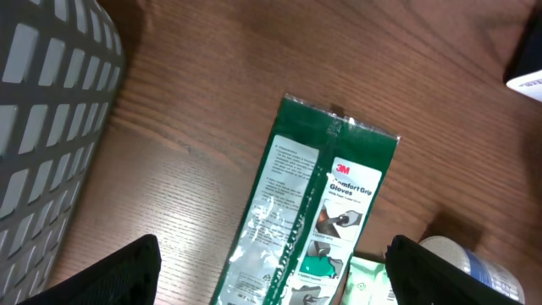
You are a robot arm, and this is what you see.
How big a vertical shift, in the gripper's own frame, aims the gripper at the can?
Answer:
16.5 centimetres down
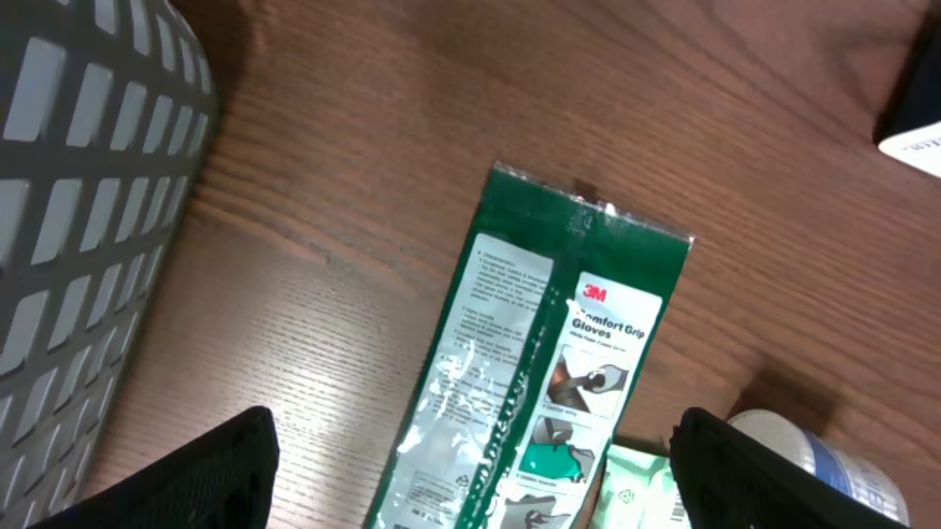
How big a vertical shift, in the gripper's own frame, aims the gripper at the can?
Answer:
16.6 centimetres down
